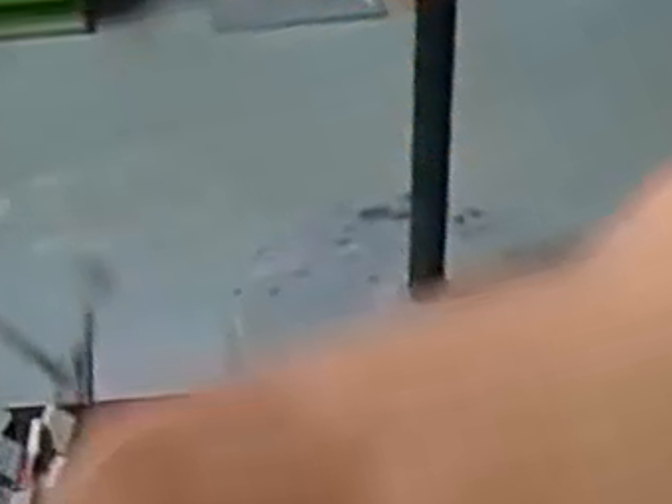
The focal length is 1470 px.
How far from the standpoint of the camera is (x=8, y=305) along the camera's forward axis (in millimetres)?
1924

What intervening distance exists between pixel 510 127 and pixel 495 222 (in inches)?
5.78

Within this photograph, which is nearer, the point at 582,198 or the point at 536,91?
the point at 536,91

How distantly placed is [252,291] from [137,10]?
0.79m

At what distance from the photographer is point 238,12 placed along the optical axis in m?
2.19

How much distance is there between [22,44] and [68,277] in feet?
1.82

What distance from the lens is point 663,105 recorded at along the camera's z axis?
5.534ft

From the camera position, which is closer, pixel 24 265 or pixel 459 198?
pixel 459 198

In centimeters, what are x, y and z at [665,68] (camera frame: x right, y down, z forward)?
(35.6, -20.0, 163.4)

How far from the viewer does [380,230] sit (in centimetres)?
171.5

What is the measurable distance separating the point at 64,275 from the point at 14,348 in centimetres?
17.4

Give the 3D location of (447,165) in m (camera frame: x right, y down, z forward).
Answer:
(0.122, -0.096, 1.639)

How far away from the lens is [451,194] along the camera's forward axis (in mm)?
1675

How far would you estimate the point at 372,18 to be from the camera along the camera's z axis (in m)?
2.22

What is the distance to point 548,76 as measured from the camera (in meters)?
1.60

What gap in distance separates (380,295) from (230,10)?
27.39 inches

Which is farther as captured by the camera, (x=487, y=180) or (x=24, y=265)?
(x=24, y=265)

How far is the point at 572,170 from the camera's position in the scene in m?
1.72

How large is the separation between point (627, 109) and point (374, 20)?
65.4 cm

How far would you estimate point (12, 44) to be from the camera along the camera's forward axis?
2.29 metres

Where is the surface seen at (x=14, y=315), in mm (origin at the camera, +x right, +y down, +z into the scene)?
(-430, 85, 1935)
